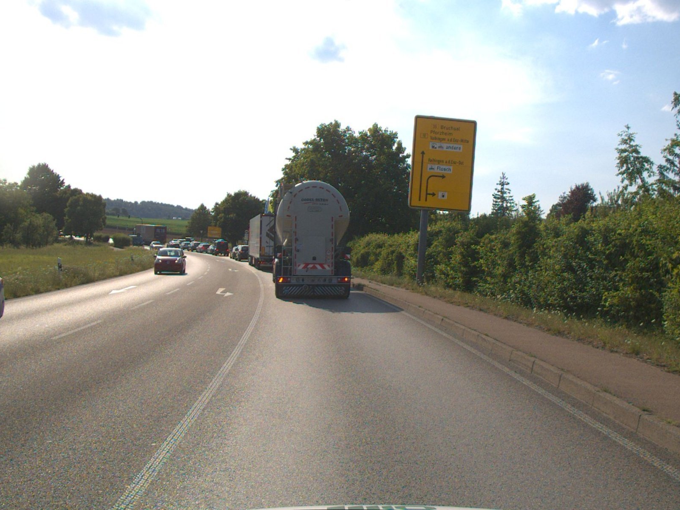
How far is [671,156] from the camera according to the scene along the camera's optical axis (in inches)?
738

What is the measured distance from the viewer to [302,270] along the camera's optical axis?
22392 mm

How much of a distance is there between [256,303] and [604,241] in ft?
34.0

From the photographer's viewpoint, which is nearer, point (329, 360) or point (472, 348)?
point (329, 360)

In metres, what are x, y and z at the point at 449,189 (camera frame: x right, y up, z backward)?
(4.36, 2.50, -27.34)

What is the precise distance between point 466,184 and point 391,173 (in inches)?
1317

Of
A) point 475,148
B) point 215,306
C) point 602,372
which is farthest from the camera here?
point 475,148

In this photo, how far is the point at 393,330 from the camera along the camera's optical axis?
45.4 ft

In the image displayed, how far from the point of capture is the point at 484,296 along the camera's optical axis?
20.9m

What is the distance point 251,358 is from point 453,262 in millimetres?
13385

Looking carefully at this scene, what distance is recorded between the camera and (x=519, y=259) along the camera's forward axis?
60.3 ft

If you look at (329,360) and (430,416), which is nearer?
(430,416)

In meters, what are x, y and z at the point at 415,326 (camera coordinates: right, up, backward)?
(1.62, -1.47, -14.73)

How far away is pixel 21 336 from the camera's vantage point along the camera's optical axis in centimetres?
1199

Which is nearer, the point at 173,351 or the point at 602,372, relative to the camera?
the point at 602,372

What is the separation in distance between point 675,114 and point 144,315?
45.7 feet

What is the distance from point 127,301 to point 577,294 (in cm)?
1277

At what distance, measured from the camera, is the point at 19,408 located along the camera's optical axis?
263 inches

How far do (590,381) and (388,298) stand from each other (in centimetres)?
1503

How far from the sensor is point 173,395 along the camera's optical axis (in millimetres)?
7312

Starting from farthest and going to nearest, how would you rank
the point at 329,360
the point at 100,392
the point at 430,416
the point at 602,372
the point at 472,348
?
the point at 472,348, the point at 329,360, the point at 602,372, the point at 100,392, the point at 430,416

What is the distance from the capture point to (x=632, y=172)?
59.6 ft

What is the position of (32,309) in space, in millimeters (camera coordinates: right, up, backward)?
(-7617, -1295, -17096)
